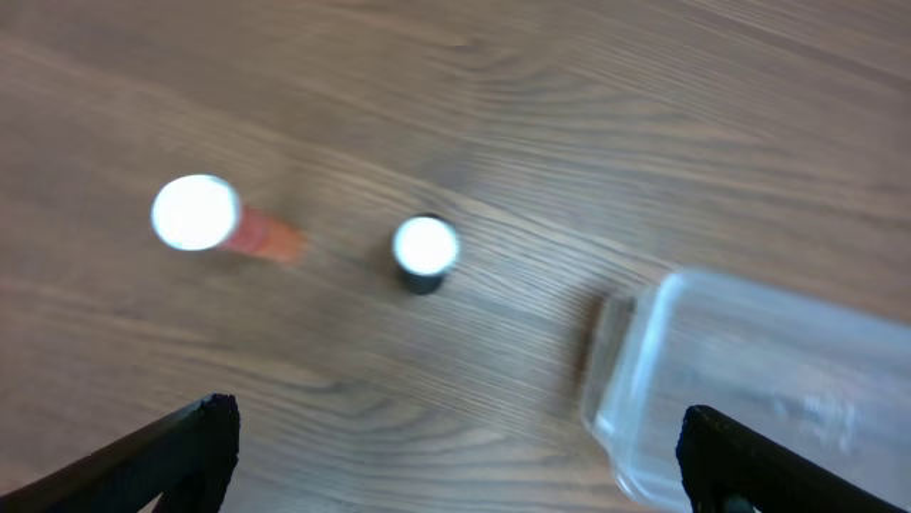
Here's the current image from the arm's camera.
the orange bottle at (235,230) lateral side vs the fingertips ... left
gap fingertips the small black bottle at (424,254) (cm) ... 15
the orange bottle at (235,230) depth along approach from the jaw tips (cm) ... 13
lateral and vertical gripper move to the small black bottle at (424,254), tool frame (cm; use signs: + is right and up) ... -2, -3
